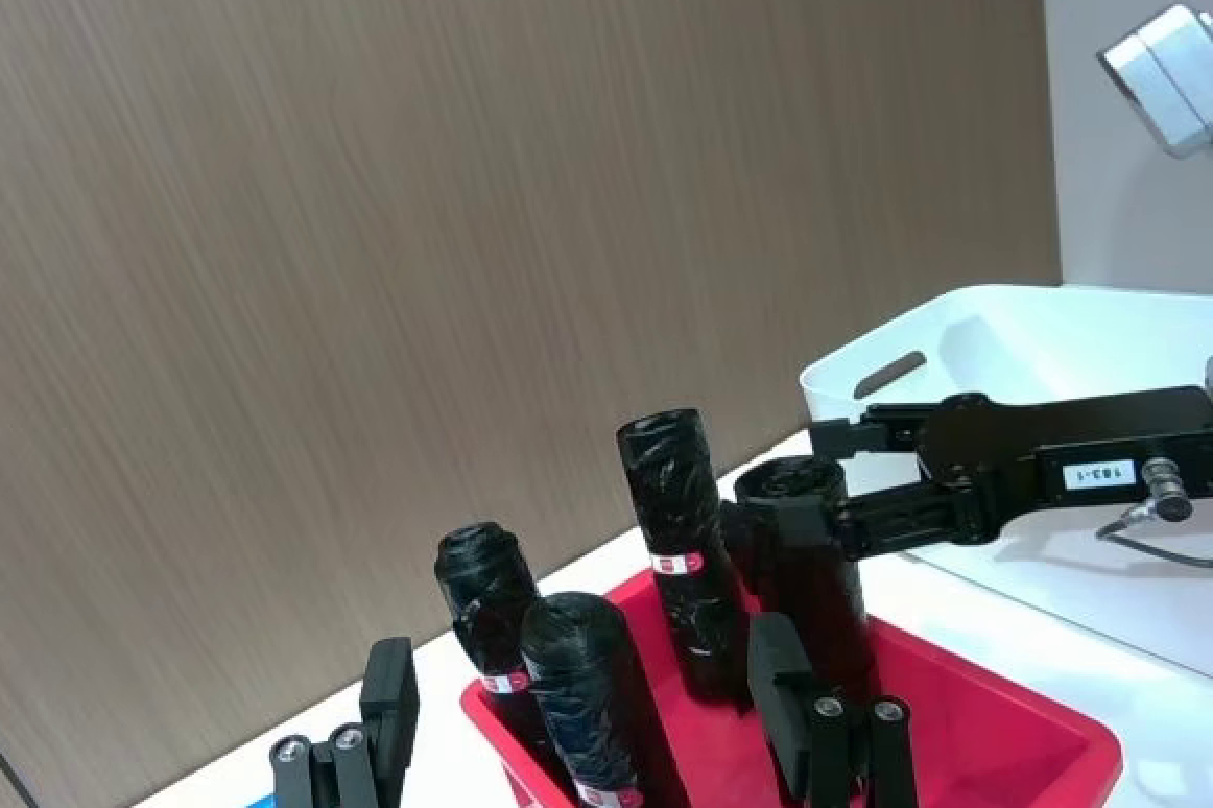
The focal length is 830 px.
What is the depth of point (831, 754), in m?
0.15
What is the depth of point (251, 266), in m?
0.51
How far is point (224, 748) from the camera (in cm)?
55.1
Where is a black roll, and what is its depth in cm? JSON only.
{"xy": [589, 681], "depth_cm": 28.9}
